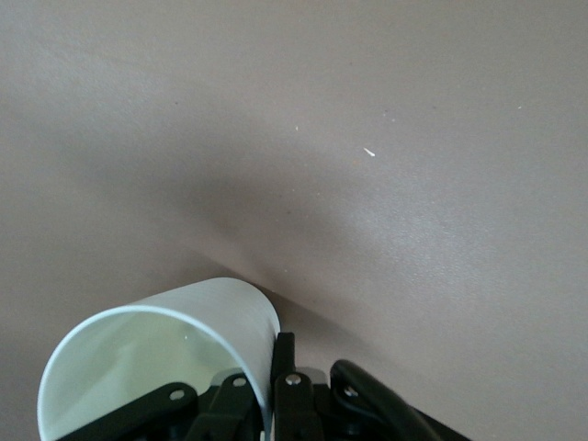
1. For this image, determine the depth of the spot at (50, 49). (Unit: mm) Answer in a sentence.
The depth is 186 mm.
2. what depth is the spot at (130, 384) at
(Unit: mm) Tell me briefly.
About 162 mm from the camera.
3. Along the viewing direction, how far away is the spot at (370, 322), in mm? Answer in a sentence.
That's 184 mm.
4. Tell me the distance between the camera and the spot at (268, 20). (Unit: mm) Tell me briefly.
179 mm or so.
